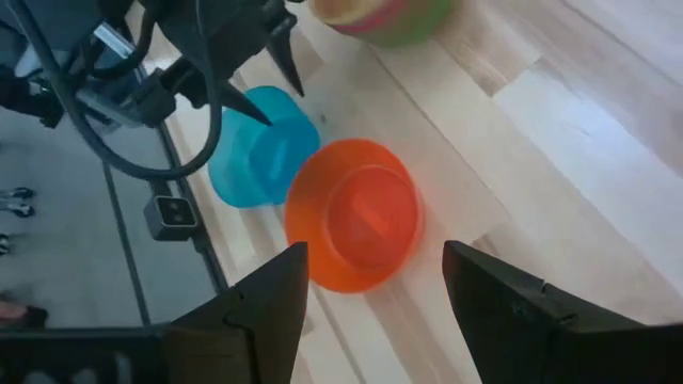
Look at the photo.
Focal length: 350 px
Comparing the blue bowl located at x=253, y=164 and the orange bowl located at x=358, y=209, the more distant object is the blue bowl.
